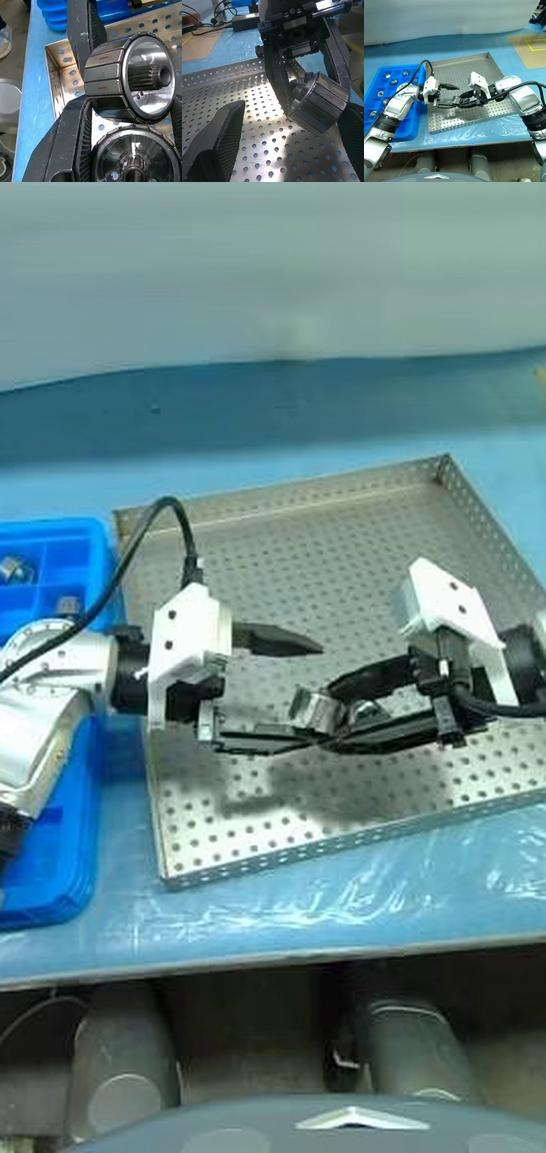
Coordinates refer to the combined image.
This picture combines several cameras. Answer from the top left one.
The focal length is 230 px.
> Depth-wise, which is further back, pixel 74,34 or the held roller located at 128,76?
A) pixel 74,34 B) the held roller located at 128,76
A
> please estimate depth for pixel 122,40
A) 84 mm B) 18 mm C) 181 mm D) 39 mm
A
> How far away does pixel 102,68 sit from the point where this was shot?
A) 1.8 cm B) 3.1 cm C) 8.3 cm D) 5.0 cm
C
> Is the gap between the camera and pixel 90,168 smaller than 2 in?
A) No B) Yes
A
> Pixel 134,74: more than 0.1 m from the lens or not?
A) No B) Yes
A
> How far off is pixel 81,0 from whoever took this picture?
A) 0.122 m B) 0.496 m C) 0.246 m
A
